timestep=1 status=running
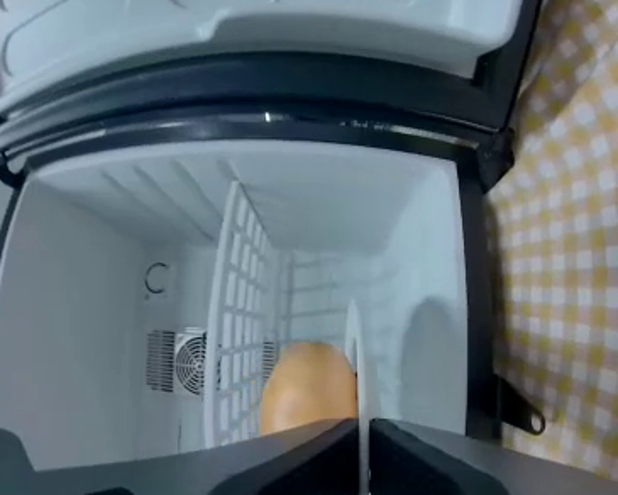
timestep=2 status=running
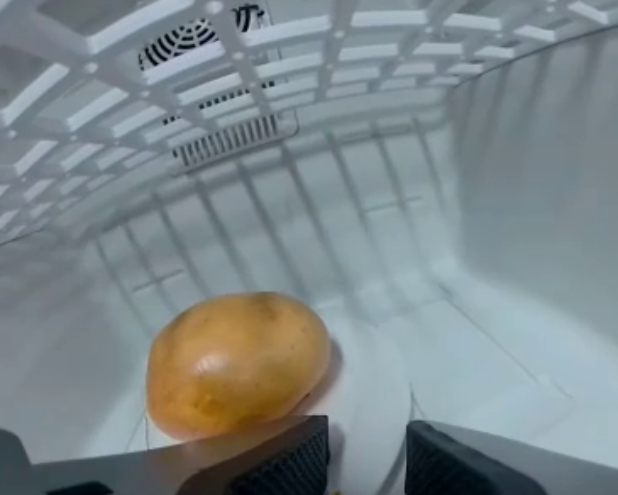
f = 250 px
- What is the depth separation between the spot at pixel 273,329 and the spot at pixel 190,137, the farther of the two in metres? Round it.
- 0.06 metres.
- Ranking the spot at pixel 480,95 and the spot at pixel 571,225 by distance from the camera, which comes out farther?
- The spot at pixel 480,95.
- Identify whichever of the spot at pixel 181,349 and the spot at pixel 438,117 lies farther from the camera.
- The spot at pixel 438,117.
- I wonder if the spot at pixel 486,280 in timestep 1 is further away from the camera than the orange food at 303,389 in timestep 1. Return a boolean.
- True
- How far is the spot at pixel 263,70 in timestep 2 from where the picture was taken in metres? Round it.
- 0.11 metres.
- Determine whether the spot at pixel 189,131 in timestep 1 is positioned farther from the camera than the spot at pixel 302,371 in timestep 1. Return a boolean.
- True
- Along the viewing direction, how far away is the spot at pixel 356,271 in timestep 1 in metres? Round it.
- 0.37 metres.
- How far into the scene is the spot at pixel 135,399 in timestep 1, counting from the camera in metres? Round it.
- 0.32 metres.
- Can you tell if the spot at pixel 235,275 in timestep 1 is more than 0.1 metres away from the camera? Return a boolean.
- True
